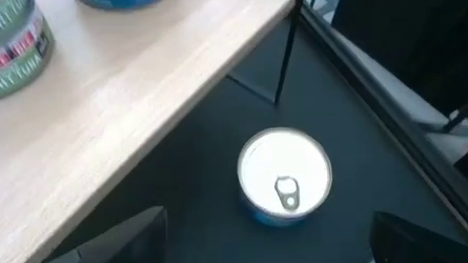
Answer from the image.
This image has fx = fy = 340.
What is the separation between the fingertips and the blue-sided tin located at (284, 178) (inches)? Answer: About 7.8 inches
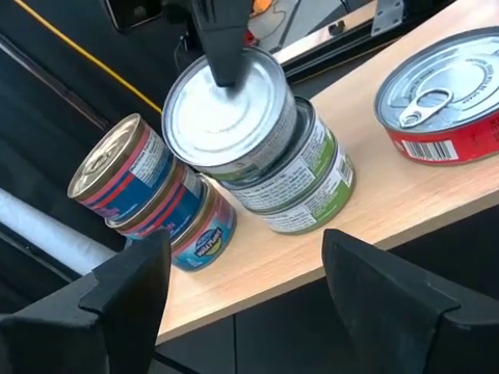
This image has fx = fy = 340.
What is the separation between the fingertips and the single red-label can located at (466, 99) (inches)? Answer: About 6.9 inches
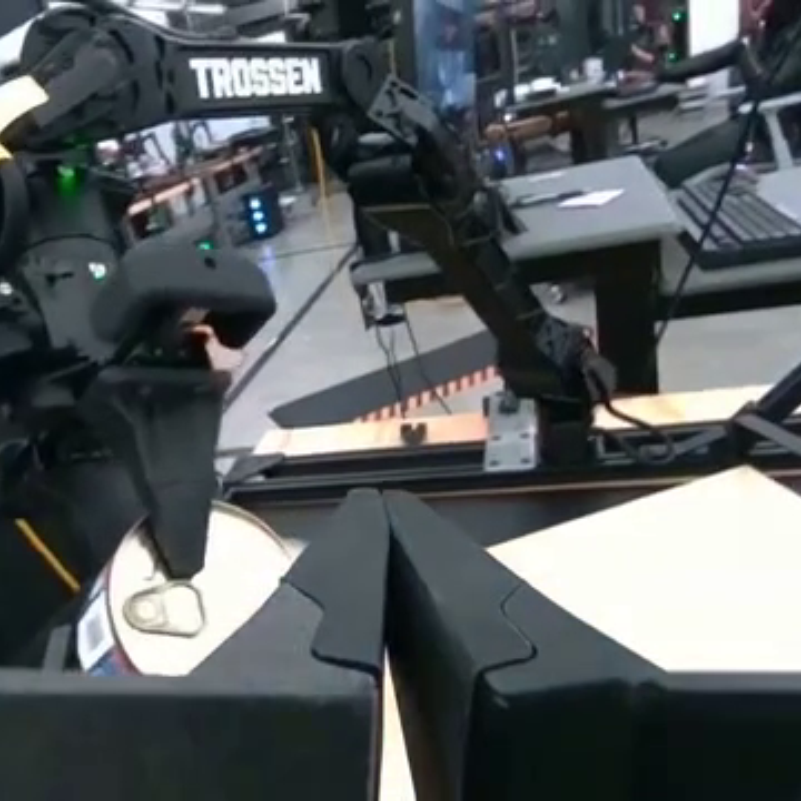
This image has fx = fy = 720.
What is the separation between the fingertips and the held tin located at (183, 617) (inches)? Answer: About 6.5 inches
